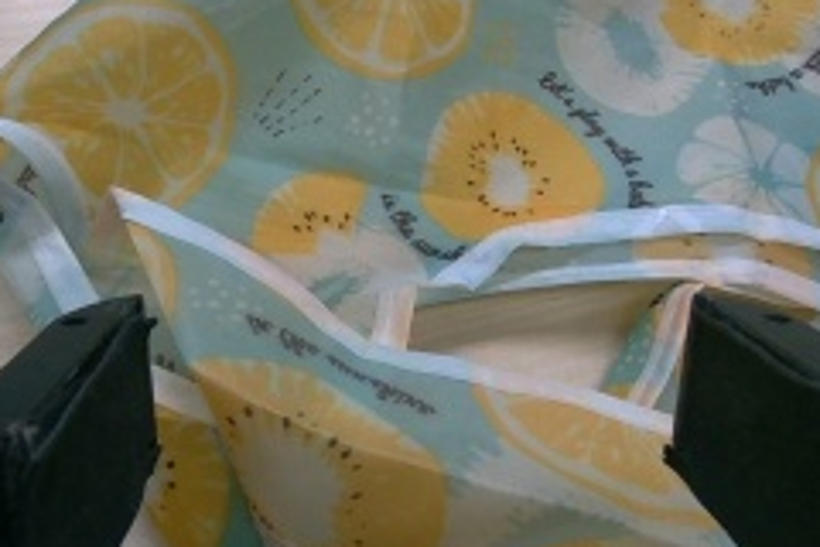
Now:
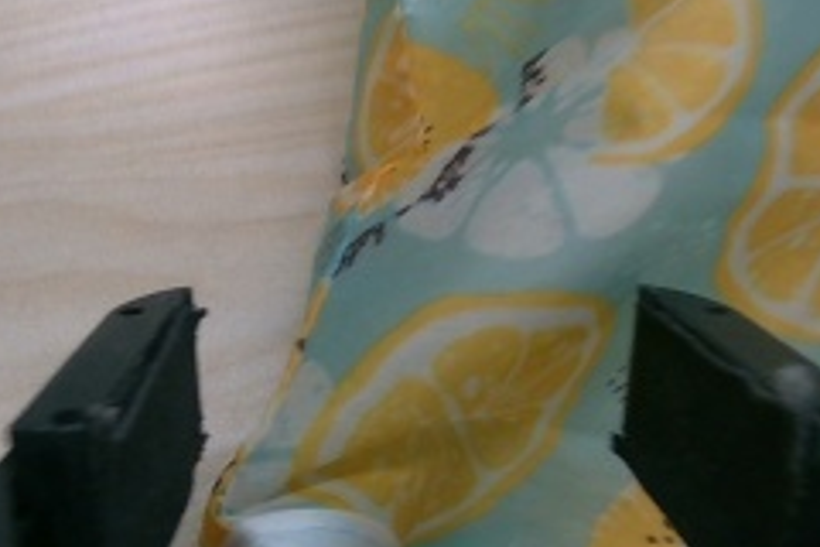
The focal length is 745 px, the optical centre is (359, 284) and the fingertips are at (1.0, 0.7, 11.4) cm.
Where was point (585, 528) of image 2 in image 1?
[249, 221]
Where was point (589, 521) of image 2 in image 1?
[251, 216]
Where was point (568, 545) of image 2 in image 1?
[238, 235]
